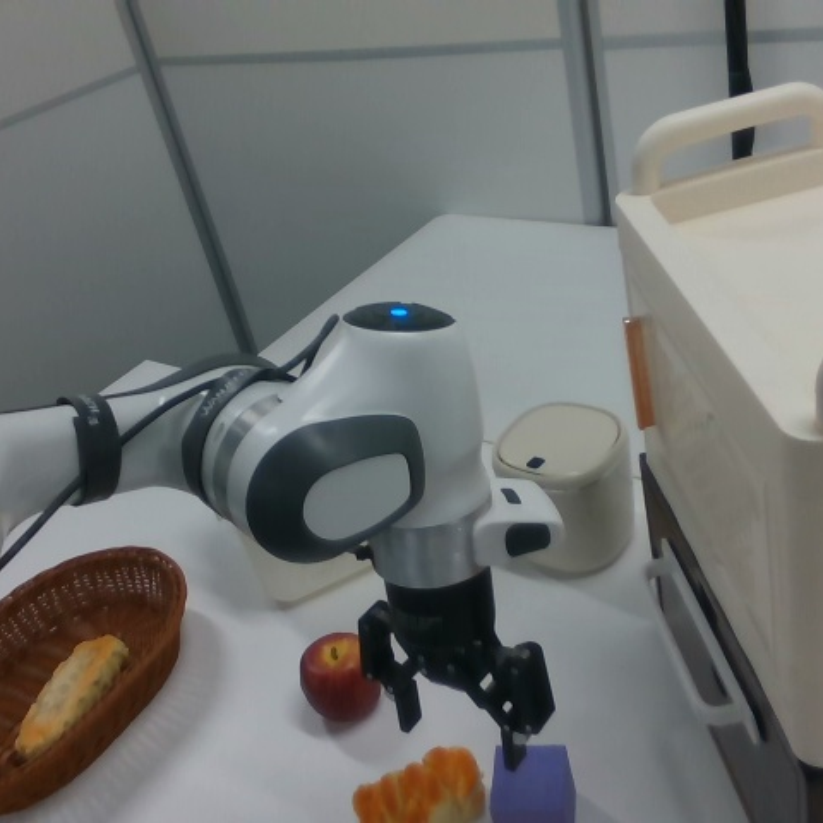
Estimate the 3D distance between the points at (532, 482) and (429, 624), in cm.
12.4
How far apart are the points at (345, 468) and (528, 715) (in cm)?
25.0
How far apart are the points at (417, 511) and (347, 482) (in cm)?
7.9
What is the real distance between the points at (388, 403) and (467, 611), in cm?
17.0
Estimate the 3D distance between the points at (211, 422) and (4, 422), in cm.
11.7
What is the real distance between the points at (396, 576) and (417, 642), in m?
0.057
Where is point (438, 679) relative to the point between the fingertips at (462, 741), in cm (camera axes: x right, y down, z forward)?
-1.9, -5.5, -3.3
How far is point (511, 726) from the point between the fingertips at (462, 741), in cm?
7.2
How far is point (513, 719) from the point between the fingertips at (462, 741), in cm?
7.3
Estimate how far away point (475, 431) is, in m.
0.653
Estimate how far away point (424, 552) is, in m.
0.664
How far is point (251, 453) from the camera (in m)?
0.587
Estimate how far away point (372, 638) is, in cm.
77.3
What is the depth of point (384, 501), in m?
0.606
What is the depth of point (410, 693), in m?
0.799
